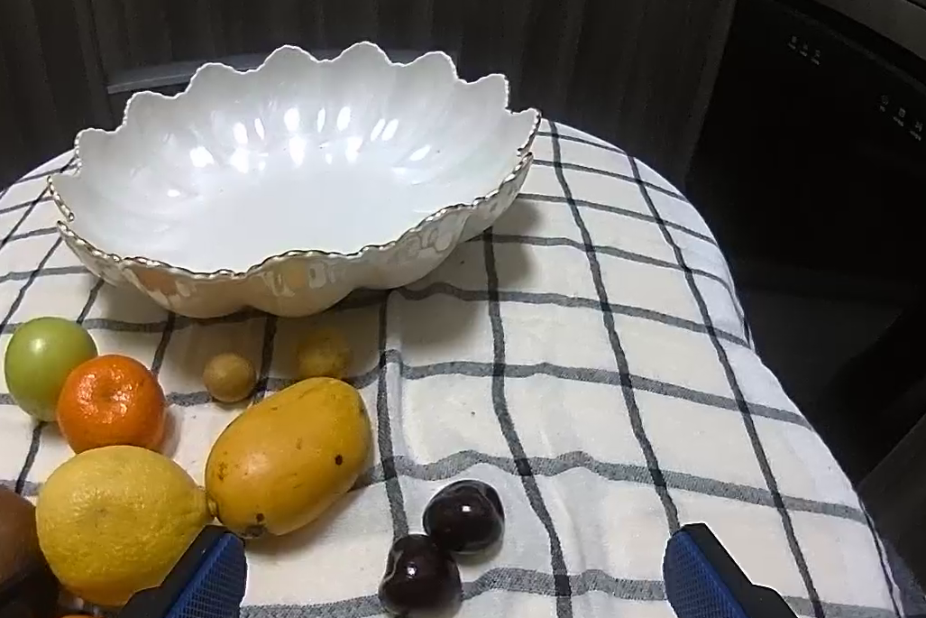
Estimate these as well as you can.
Please state which is bigger in real life, the mango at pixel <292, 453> or the dark cherry-like fruit at pixel <463, 514>. the mango
In image coordinates, is the dark cherry-like fruit at pixel <463, 514> located right or left of the mango? right
Could you check if the bowl at pixel <288, 184> is to the left or right of the dark cherry-like fruit at pixel <463, 514> in this image? left
